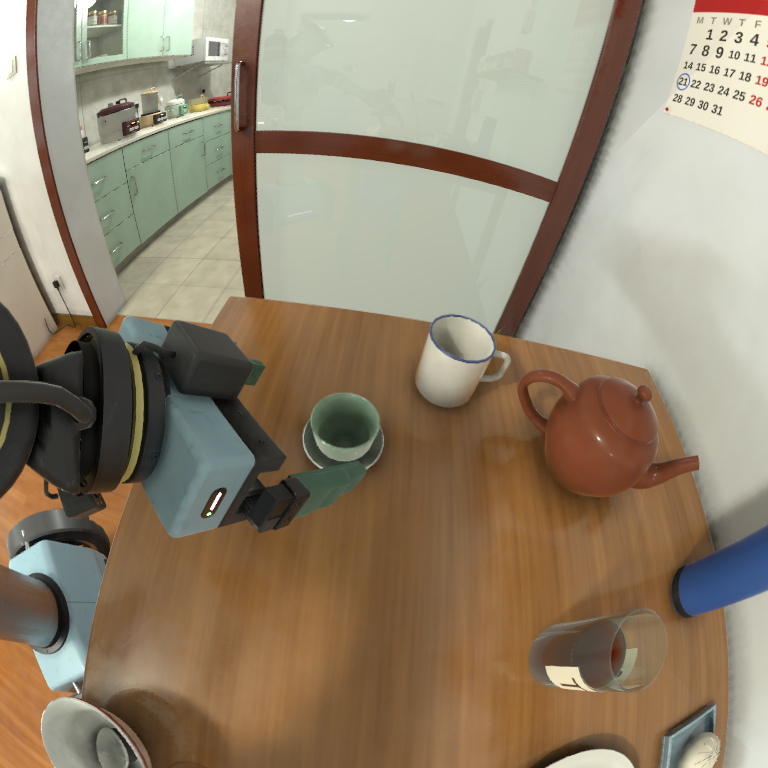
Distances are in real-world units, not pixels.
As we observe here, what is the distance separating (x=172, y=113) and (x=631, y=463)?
346.1cm

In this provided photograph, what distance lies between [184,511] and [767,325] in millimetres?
699

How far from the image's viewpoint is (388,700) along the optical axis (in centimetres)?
20.3

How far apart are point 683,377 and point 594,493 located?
1.296 feet

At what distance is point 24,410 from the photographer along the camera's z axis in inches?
2.39

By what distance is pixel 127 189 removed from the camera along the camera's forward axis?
148.3 cm

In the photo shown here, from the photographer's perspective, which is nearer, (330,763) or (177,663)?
(330,763)

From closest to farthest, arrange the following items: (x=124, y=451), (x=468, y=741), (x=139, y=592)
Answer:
(x=124, y=451) < (x=468, y=741) < (x=139, y=592)

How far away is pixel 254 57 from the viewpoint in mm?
554

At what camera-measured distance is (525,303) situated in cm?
112.8

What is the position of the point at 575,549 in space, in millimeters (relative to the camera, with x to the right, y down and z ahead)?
(215, 186, 311)

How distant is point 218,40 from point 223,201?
1.783m

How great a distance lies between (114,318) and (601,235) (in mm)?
2185

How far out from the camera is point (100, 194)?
4.153 ft

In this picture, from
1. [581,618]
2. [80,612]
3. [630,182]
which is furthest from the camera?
[630,182]

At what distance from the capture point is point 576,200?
2.819 ft

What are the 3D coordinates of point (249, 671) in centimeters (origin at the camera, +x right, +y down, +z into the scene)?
(-11.4, 24.3, 20.2)

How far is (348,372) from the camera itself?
0.431 meters

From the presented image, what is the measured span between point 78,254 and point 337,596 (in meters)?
1.773

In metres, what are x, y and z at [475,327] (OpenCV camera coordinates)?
(0.111, -0.069, 0.402)

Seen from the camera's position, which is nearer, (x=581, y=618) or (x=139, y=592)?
(x=139, y=592)

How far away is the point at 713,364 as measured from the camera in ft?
1.303

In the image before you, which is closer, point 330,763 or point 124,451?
point 124,451
